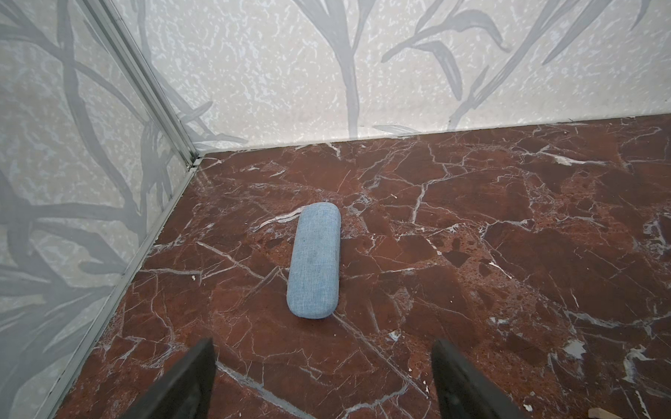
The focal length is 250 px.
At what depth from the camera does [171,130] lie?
52.2 centimetres

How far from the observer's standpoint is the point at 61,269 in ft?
1.115

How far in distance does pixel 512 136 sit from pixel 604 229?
0.668ft

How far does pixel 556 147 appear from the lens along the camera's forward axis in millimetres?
444

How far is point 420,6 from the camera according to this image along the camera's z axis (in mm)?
403

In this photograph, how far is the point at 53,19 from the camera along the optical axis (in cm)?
34.1

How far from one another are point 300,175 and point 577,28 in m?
0.503

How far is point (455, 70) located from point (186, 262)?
54.9 centimetres

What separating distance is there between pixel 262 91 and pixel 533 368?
21.88 inches

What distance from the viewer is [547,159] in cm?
42.9

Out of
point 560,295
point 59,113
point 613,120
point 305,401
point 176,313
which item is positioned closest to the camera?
point 305,401

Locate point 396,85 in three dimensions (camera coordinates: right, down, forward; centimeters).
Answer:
(11.4, -22.1, 48.6)

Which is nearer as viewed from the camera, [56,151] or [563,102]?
[56,151]

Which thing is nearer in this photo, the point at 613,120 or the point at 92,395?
the point at 92,395

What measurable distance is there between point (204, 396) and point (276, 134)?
0.531 m

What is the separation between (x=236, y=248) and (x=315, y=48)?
0.349 metres

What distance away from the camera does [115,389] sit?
269 millimetres

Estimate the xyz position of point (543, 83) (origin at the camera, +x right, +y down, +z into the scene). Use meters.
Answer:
(0.380, -0.215, 0.477)

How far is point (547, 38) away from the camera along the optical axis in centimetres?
43.0

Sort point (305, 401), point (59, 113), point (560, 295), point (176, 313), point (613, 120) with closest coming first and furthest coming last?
1. point (305, 401)
2. point (560, 295)
3. point (176, 313)
4. point (59, 113)
5. point (613, 120)

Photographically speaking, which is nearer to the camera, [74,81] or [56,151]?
[56,151]

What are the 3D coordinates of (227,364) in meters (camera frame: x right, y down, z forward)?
(-0.122, 0.163, 0.276)

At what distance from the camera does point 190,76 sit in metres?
0.478
